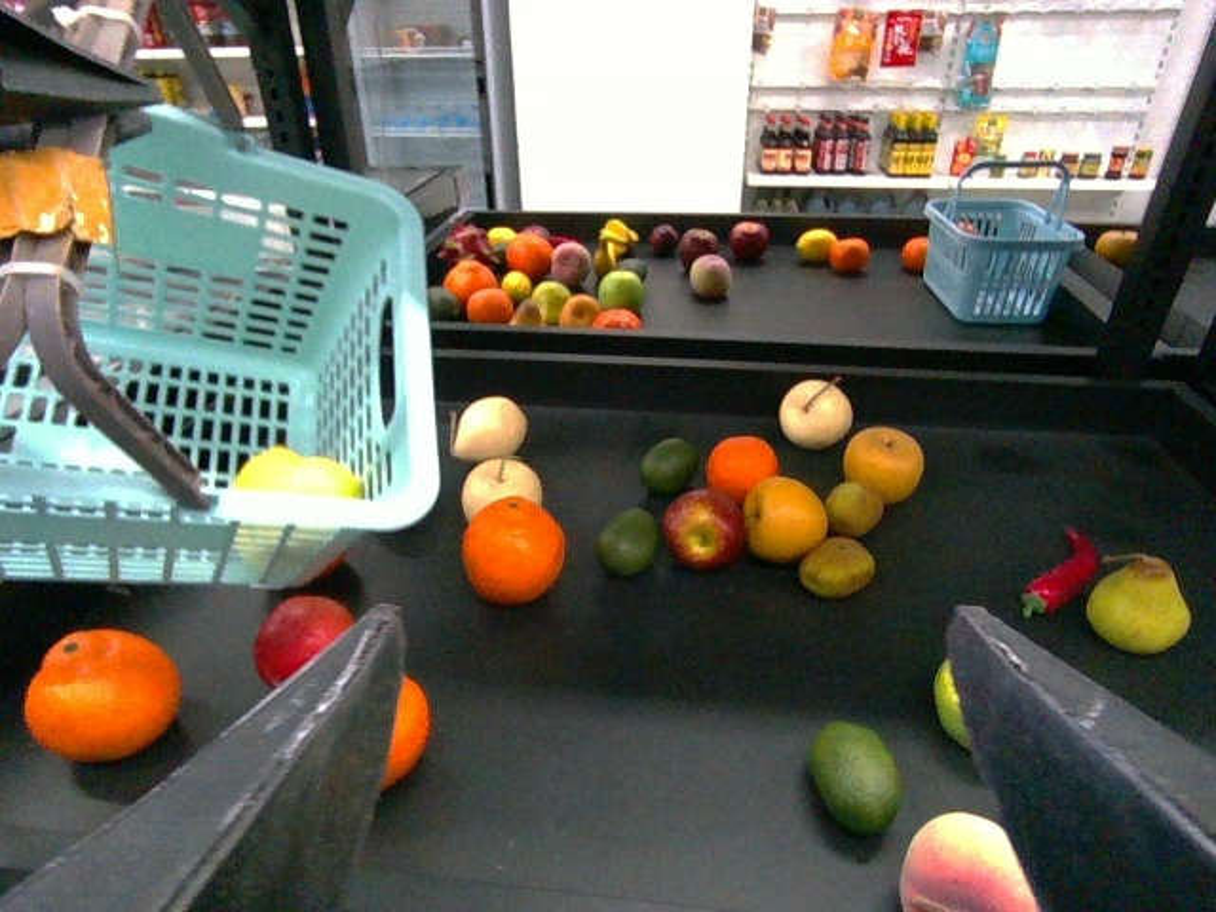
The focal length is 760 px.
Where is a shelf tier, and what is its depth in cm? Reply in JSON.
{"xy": [627, 743], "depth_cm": 58.1}
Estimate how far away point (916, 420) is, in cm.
104.2
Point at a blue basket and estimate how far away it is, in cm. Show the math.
Location: (1000, 257)
Endpoints: (930, 240), (1084, 244)
Span in the image = sqrt((1084 - 930)^2 + (244 - 240)^2) = 154 px
True span ≈ 26.9 cm
Depth = focal length * true span / span in the image = 760 * 26.9 / 154 = 132.8 cm
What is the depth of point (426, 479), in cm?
44.9
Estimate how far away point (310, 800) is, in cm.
8.0
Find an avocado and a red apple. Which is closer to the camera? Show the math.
Avocado: at (855, 772), depth ≈ 51.3 cm
Red apple: at (703, 525), depth ≈ 73.1 cm
Compare the depths: 51.3 < 73.1
Answer: avocado
